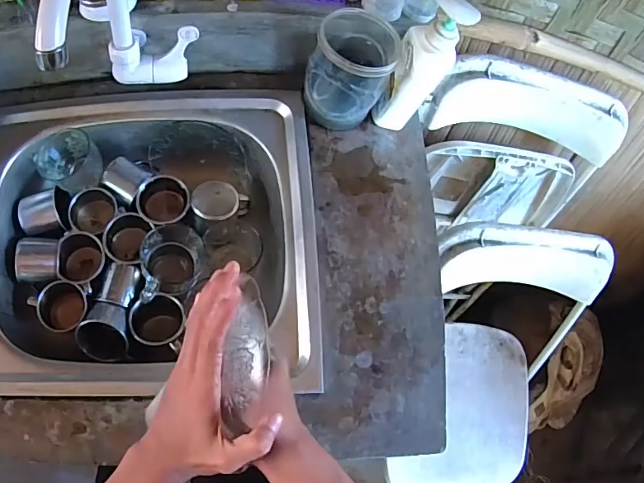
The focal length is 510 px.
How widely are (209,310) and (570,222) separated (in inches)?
41.90

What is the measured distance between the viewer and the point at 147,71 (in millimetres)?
543

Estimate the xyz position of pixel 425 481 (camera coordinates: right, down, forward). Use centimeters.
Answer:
(24.1, 48.7, 97.5)

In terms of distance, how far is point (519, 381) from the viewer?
108.7 centimetres

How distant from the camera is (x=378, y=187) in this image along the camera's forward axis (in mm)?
663

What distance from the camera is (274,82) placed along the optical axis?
672mm

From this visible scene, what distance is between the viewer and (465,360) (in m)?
1.095

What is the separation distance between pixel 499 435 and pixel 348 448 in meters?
0.629

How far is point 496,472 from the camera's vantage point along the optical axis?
39.62 inches

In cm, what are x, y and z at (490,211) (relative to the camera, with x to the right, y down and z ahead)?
(33.2, -7.0, 95.9)

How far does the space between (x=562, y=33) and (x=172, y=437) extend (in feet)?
2.562

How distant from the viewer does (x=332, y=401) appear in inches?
22.42

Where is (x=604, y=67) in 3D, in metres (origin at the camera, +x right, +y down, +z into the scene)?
(0.486, -0.310, 0.726)

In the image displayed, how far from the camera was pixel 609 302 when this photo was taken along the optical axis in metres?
1.375

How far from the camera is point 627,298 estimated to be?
1.365 m

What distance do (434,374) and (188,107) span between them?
1.511 feet

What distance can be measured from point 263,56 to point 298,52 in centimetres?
4.6
